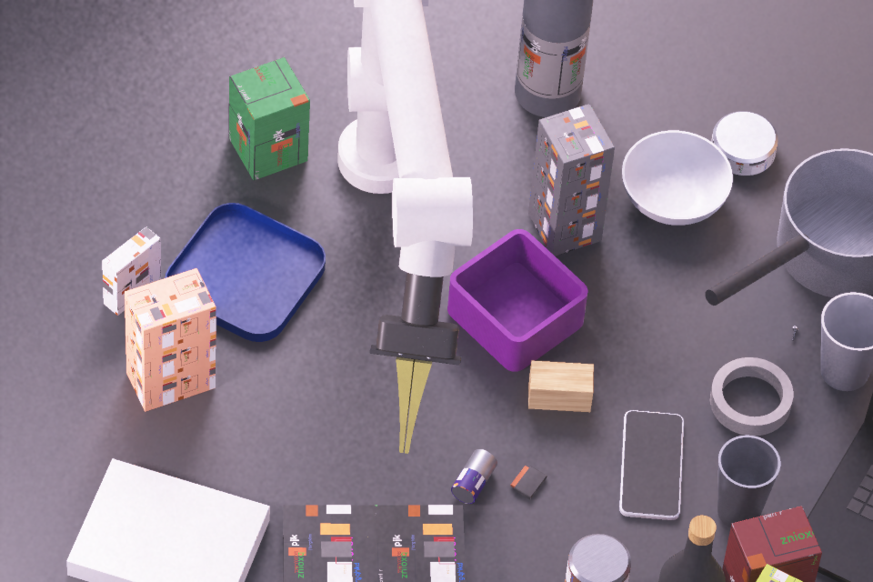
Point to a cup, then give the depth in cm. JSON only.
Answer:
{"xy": [745, 477], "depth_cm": 485.6}

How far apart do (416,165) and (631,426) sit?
0.48 metres

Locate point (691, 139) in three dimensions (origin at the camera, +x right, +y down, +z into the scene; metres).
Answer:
(0.329, -0.195, 5.146)

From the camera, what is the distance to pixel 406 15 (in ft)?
15.68

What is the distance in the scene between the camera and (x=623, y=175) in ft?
16.72

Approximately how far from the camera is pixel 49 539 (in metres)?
4.80

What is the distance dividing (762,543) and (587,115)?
62.5 cm

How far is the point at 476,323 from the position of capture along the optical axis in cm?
496.8

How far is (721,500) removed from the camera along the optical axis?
4822 millimetres

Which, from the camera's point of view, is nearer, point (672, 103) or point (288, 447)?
point (288, 447)

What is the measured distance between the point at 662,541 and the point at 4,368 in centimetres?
84.1

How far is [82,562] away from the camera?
186.74 inches

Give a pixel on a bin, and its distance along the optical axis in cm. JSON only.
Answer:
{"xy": [516, 300], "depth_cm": 503.2}

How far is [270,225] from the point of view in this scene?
16.659 feet

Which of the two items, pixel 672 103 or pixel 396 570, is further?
pixel 672 103

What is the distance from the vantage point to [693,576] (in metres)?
4.55

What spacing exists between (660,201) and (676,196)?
2.2 centimetres

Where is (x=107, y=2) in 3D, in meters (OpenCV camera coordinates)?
(-0.435, -0.382, 5.281)
